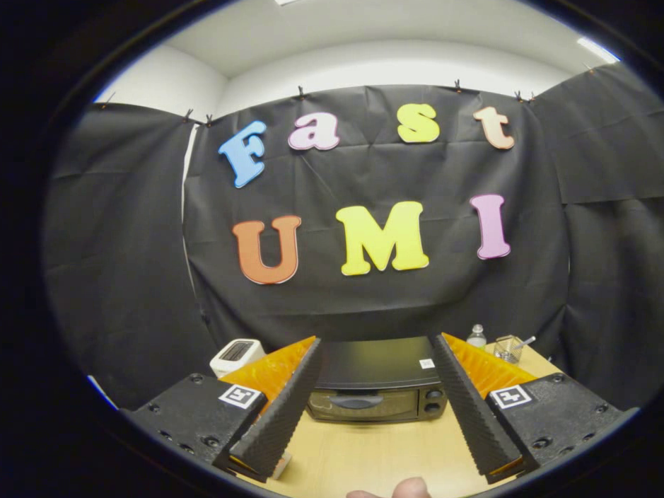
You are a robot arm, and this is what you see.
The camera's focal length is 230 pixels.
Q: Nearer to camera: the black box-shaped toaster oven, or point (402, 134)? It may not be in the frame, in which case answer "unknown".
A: the black box-shaped toaster oven
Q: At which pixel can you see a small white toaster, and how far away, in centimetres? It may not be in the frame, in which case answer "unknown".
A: (236, 355), 59.8 cm
